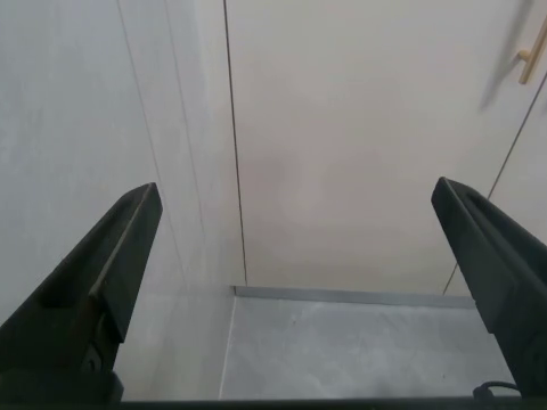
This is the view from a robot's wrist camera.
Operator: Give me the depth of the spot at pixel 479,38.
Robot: around 438 mm
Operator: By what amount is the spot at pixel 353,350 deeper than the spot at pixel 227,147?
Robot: around 202 mm
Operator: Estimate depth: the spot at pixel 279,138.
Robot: around 542 mm
